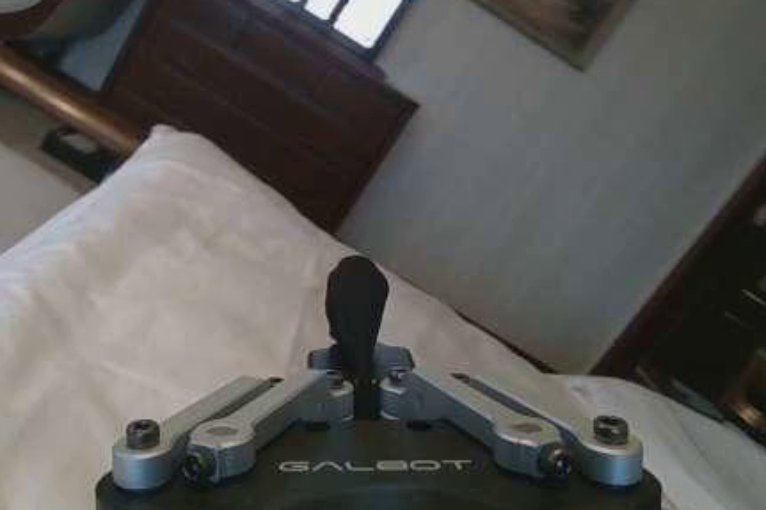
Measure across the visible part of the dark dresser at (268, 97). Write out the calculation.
True size: about 113.9 cm
Edge pixels: (136, 23), (381, 161)
Apparent size = sqrt((381 - 136)^2 + (161 - 23)^2) = 281 px
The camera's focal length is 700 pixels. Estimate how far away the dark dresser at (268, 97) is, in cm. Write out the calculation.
Depth = focal length * true size / apparent size = 700 * 113.9 / 281 = 283.7 cm
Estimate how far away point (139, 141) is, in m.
1.46
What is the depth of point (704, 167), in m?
3.33
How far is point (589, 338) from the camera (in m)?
3.55
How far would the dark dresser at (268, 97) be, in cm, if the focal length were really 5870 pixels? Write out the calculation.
Depth = focal length * true size / apparent size = 5870 * 113.9 / 281 = 2379.3 cm
